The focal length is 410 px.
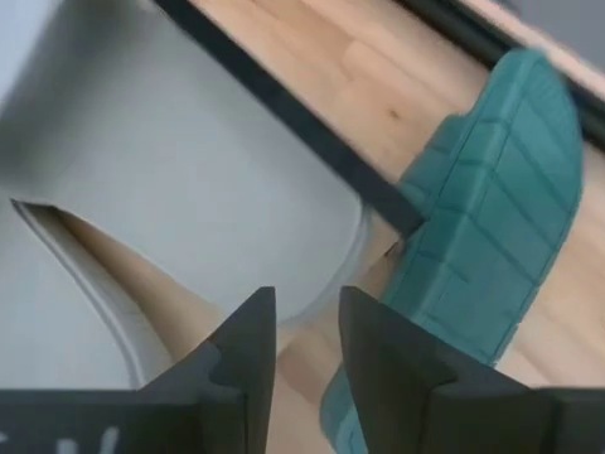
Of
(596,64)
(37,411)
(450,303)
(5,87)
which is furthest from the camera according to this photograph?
(596,64)

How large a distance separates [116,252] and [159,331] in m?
0.04

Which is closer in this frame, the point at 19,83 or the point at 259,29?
the point at 19,83

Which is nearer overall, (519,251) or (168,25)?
(168,25)

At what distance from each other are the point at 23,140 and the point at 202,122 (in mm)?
77

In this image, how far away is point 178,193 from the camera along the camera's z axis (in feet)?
0.56

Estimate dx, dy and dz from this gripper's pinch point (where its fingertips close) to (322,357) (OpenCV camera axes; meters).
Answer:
(0.011, 0.080, 0.201)

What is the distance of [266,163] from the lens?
0.16 meters

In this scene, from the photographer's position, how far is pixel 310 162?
6.02 inches

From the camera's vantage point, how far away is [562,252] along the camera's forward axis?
0.927 ft

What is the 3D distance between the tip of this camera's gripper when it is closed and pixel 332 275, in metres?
0.05

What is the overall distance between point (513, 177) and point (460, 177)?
0.04m

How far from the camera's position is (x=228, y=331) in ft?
0.25

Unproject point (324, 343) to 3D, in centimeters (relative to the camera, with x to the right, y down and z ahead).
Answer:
(1.6, 8.8, 31.1)

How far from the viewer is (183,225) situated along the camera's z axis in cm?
17.0

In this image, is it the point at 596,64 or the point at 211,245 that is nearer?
the point at 211,245

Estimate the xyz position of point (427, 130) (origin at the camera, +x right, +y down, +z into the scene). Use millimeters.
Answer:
(91, -71, 305)

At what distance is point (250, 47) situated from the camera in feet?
1.12

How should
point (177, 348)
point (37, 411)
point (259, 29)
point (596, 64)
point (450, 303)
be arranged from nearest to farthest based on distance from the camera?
point (37, 411)
point (177, 348)
point (450, 303)
point (596, 64)
point (259, 29)

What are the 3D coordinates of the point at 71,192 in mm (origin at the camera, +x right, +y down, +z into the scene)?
(-105, -16, 177)

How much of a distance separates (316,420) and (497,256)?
0.18 meters

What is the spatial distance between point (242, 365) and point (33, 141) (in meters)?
0.16

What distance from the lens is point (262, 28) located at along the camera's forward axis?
0.34 m

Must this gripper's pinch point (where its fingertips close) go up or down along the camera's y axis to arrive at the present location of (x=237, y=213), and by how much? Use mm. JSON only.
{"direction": "up", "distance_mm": 24}

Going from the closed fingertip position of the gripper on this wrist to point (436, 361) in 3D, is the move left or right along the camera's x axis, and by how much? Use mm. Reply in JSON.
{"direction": "right", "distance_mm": 19}

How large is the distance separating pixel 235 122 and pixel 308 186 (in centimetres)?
3.9

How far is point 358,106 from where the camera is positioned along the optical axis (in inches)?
12.56
